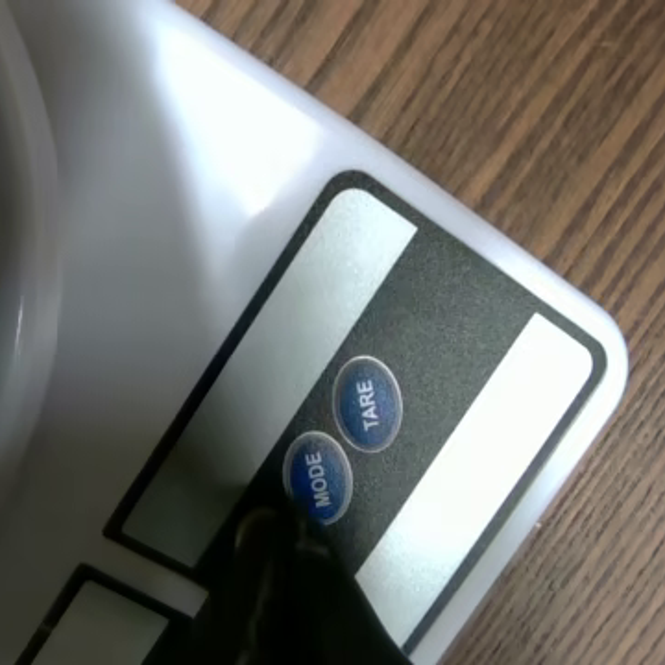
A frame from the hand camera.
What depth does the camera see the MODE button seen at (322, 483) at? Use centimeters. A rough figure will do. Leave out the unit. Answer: 10
